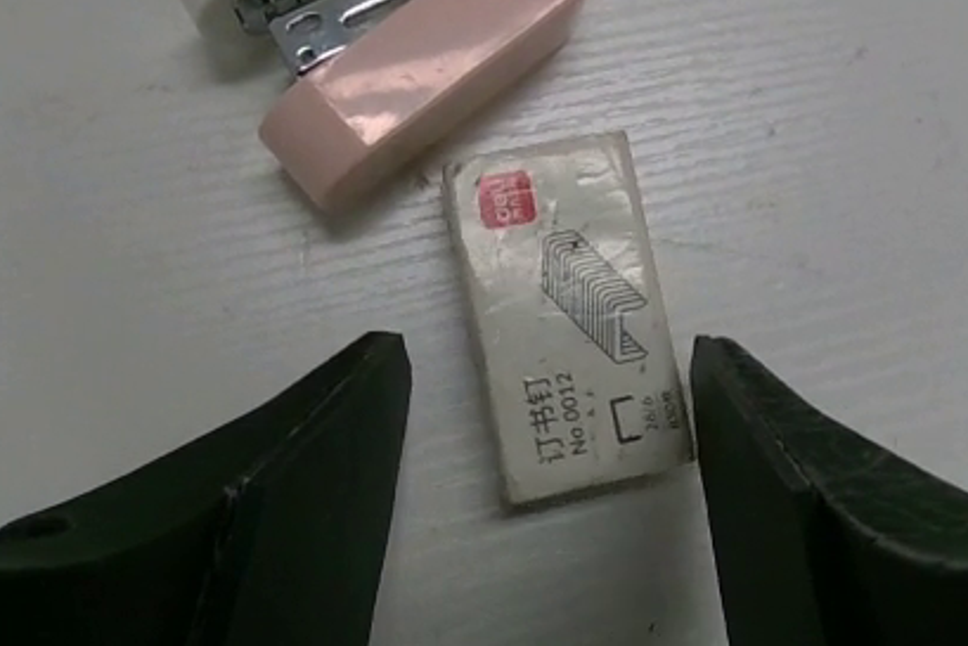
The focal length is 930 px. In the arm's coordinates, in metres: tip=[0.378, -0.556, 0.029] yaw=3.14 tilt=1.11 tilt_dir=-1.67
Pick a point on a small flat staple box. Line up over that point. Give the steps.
Small flat staple box: pixel (564, 318)
Going straight down, the gripper lands at: (545, 353)
Offset right in the image ≈ 0.002 m
Offset up in the image ≈ 0.005 m
Image right, in the arm's axes = (cos(yaw), sin(yaw)) = (cos(3.14), sin(3.14)) = (-1.000, 0.002)
Image up, in the arm's axes = (-sin(yaw), cos(yaw)) = (-0.002, -1.000)
Move = offset right × image right + offset up × image up = 0.002 × (-1.000, 0.002) + 0.005 × (-0.002, -1.000) = (-0.002, -0.005) m
Target = tip + move = (0.378, -0.556) + (-0.002, -0.005) = (0.376, -0.561) m
Length of the move = √((-0.002)² + (-0.005)²) = 0.005 m
Lined up to begin with (within 0.02 m)? 0.005 < 0.02, so yes
